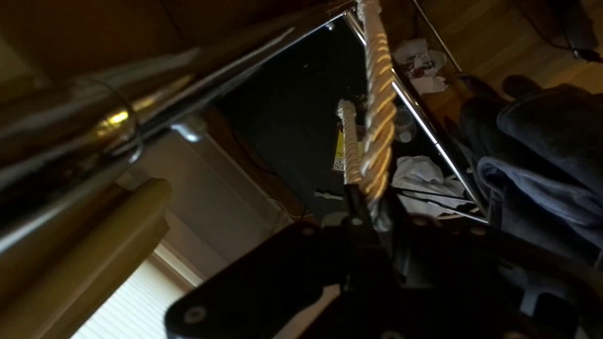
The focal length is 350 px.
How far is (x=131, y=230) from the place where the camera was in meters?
0.89

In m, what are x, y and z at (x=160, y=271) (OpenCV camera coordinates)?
(-0.424, 0.301, 1.026)

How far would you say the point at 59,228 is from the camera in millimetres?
796

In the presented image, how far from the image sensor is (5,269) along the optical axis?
67.0cm

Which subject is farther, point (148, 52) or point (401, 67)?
point (401, 67)

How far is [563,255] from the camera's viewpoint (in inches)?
18.46

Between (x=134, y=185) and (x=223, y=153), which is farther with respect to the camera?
(x=223, y=153)

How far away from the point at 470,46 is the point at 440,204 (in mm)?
701

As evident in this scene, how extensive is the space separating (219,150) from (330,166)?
29.25 inches

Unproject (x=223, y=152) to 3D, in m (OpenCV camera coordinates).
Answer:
(-0.410, -0.090, 1.761)

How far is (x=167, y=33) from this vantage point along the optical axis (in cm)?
105.7

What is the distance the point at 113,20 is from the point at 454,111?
1.32 meters

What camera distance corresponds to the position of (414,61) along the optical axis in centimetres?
142.6

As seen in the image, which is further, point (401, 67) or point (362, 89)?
point (401, 67)

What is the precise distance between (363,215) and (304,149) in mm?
1087

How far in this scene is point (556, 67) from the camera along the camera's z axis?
4.464 ft

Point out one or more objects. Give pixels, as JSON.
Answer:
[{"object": "rope", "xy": [379, 104]}]

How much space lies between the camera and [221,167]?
1679mm
